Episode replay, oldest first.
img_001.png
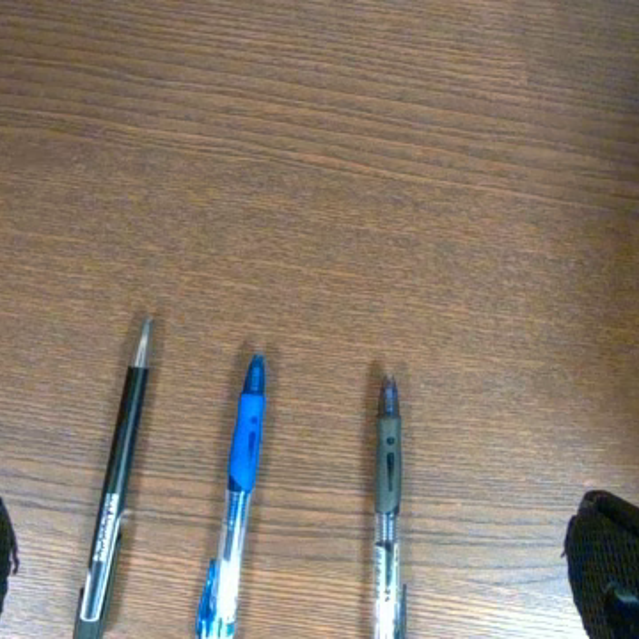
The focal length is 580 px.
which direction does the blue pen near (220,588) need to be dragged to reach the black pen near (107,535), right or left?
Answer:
Left
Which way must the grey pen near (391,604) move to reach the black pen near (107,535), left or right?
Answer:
Left
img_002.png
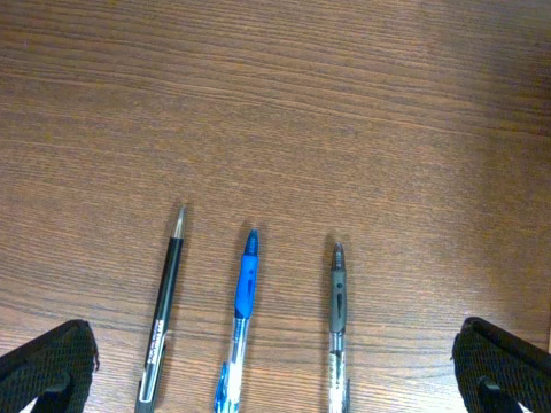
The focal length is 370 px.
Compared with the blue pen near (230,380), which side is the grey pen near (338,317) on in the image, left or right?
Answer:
Right
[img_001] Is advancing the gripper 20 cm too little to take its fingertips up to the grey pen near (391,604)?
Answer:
No
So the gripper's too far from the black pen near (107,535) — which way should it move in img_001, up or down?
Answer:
Down
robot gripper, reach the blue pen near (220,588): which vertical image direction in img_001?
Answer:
Down
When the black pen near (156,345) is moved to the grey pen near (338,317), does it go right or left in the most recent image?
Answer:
Right
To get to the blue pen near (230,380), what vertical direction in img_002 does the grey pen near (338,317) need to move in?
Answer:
Down
